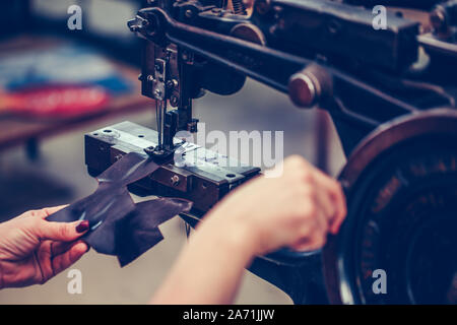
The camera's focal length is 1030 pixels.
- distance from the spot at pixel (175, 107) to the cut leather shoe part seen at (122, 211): 0.17m.
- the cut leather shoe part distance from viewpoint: 1.25m.
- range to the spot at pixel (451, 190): 1.00m.
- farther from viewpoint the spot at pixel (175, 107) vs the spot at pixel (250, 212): The spot at pixel (175, 107).
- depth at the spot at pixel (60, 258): 1.41m.
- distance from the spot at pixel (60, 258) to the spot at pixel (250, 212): 0.52m.
